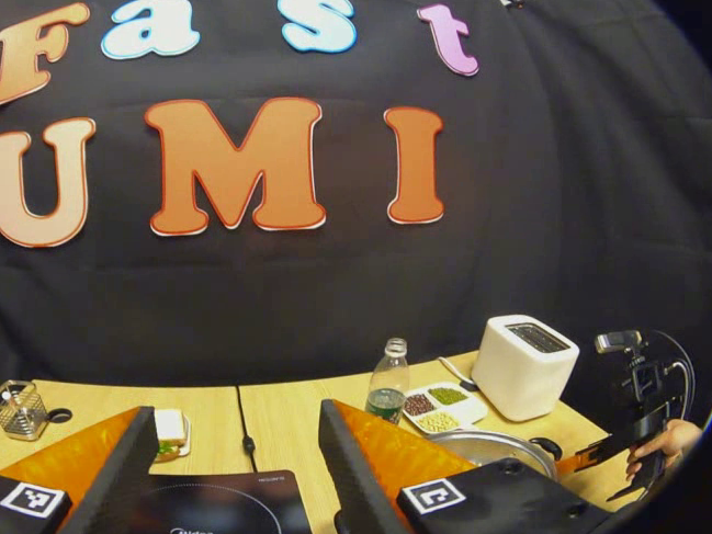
What's the distance to pixel [447, 112] from the camera position? No need to be exact.
Answer: I'd say 28 inches.
As seen in the photo, which lies farther from the camera: pixel [156, 190] or pixel [75, 452]?
Answer: Pixel [156, 190].
i need the depth for pixel [336, 183]
No need to be exact.
Answer: Somewhere near 26 inches.
